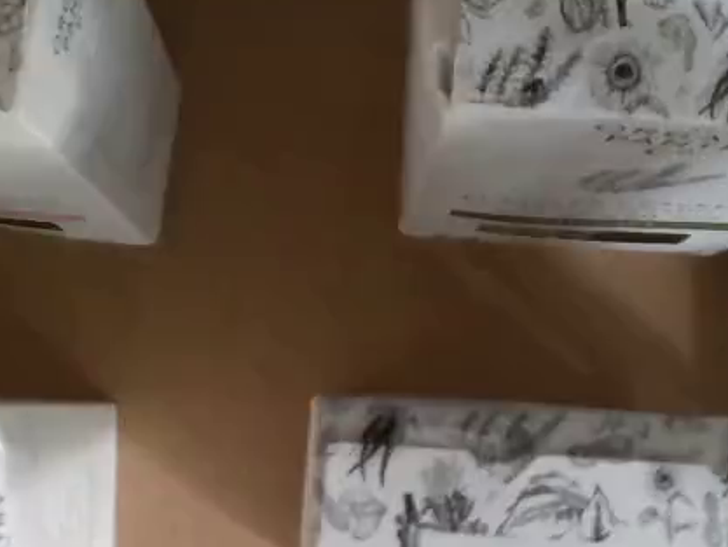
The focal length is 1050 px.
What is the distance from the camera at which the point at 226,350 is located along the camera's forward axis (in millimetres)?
391

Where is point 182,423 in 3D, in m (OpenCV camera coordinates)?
(-0.067, 0.055, 0.387)

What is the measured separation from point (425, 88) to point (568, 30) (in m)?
0.038

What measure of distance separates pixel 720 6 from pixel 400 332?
7.44 inches

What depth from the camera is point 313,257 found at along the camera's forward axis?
39.8 cm

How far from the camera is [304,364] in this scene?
0.392m

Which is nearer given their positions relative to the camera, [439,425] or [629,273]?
[439,425]

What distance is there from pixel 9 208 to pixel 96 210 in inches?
1.16

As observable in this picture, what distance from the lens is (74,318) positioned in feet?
1.278

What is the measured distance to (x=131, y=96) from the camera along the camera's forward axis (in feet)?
1.058

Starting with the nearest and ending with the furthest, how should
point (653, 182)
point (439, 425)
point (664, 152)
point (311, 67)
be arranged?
point (439, 425) → point (664, 152) → point (653, 182) → point (311, 67)

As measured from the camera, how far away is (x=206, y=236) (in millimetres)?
396

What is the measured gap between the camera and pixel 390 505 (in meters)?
0.203

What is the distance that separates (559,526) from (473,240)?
0.677ft

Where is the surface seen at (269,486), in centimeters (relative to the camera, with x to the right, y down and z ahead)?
(-3.5, 7.8, 38.6)

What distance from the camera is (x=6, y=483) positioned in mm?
229

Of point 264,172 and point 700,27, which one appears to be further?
point 264,172

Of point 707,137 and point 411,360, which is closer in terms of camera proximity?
point 707,137

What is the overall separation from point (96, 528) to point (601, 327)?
0.645 feet

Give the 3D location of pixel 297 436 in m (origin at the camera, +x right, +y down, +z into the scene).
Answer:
(-0.025, 0.060, 0.389)

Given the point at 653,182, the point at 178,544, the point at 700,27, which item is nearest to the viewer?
the point at 700,27

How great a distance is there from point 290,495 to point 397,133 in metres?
0.143

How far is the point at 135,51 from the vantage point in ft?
1.053
